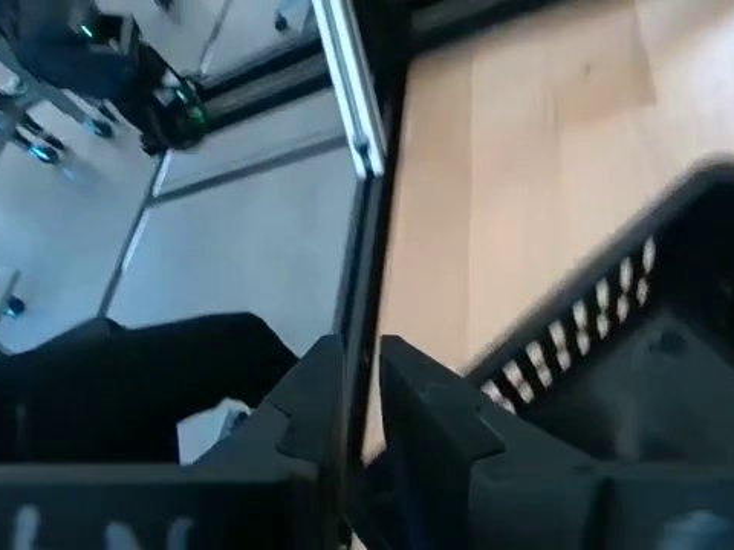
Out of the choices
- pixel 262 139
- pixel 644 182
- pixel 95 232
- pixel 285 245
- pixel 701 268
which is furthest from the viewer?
pixel 95 232

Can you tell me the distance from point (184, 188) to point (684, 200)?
6.956 feet

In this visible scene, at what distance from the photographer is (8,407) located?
60.4 centimetres

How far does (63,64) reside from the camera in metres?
0.385

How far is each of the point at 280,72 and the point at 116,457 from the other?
52.3 centimetres

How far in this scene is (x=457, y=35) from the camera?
13.97 inches

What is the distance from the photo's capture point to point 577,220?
244 millimetres

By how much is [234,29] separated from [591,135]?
2.808 m

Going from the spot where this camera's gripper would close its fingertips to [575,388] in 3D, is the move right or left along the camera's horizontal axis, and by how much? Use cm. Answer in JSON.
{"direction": "right", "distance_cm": 8.4}

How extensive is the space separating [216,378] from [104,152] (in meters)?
2.561

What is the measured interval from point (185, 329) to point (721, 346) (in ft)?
2.162

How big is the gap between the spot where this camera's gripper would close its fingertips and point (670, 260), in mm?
140

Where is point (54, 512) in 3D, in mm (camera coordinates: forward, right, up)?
(32, -22, -16)

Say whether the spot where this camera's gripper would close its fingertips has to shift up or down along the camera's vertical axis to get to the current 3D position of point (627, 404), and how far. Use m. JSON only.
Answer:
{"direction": "down", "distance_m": 0.030}

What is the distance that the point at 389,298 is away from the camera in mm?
273

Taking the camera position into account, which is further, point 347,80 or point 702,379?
point 347,80

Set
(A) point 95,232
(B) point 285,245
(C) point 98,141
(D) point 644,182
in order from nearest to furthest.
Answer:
(D) point 644,182, (B) point 285,245, (A) point 95,232, (C) point 98,141

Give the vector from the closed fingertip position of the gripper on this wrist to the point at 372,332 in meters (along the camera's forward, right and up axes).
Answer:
(0.159, 0.003, -0.012)

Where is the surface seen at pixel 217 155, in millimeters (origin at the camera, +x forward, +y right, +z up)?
(2057, -639, 513)

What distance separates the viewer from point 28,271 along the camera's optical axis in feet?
7.892

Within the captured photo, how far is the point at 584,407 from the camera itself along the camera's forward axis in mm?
202

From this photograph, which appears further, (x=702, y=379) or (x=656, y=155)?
(x=656, y=155)

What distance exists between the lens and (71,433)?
0.604m

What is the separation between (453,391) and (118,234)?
237.3 cm

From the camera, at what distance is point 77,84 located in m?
0.404

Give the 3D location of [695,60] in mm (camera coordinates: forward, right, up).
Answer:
(256, 159, 105)
